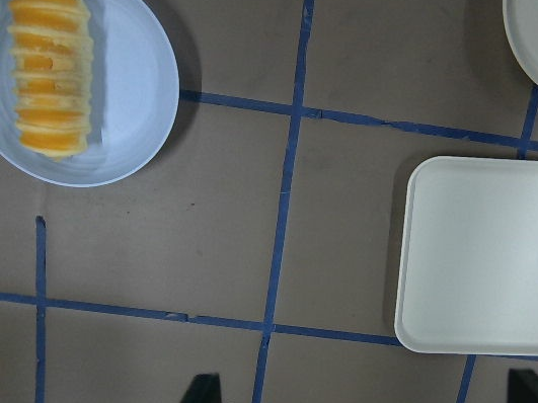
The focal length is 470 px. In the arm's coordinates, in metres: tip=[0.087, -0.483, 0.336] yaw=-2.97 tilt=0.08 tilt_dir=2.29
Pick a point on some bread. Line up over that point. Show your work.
Bread: at (53, 42)
Going straight down, the gripper lands at: (325, 210)
Error right in the image ≈ -0.233 m
Error up in the image ≈ 0.164 m
Image right, in the arm's axes = (cos(yaw), sin(yaw)) = (cos(-2.97), sin(-2.97)) = (-0.985, -0.171)
Image up, in the arm's axes = (-sin(yaw), cos(yaw)) = (0.171, -0.985)
Move = error right × image right + error up × image up = -0.233 × (-0.985, -0.171) + 0.164 × (0.171, -0.985) = (0.258, -0.122) m
Target = tip + move = (0.087, -0.483) + (0.258, -0.122) = (0.345, -0.605) m
Distance to move = √(0.258² + (-0.122)²) = 0.285 m
Already lined up (within 0.02 m)? 0.285 ≥ 0.02, so no
